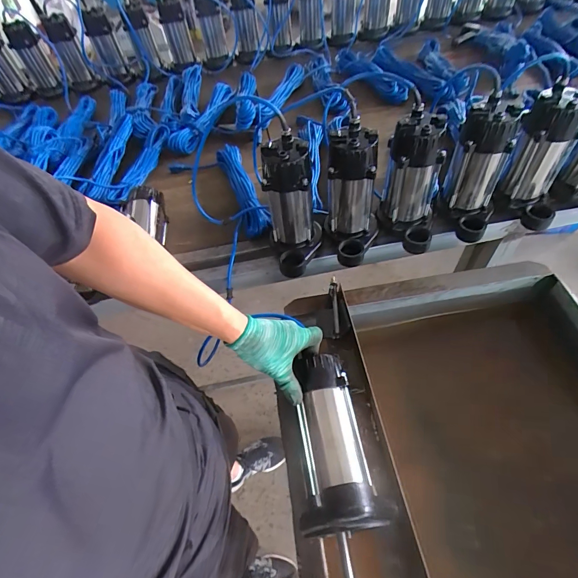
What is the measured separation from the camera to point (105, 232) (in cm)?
40.3

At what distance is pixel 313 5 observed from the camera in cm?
140.2

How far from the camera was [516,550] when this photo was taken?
0.594 m

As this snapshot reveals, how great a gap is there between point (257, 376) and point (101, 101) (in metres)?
1.322

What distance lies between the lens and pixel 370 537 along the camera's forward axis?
493mm

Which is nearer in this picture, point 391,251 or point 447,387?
point 447,387

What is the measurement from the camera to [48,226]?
1.110 ft

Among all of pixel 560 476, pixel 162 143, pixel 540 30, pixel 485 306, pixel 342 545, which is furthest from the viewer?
pixel 540 30

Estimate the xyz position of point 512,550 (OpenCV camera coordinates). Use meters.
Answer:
(0.386, 0.452, 0.596)

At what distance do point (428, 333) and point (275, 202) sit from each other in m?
0.451

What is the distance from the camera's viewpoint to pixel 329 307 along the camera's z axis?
0.689 meters

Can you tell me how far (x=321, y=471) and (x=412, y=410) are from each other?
1.102 ft

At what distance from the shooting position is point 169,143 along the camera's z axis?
1.133 metres

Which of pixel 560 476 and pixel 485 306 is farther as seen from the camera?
pixel 485 306

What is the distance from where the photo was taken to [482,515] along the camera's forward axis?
2.039ft

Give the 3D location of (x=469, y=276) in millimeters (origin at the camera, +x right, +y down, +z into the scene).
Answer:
(376, -26, 729)

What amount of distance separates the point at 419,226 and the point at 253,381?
887mm

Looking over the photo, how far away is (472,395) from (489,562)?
28.0 centimetres

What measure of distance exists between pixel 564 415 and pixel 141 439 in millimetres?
725

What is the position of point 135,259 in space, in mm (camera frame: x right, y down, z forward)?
(-183, -34, 417)

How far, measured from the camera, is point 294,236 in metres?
0.753

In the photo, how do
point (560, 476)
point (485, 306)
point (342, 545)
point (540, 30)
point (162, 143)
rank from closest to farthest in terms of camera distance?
1. point (342, 545)
2. point (560, 476)
3. point (485, 306)
4. point (162, 143)
5. point (540, 30)

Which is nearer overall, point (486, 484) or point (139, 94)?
point (486, 484)
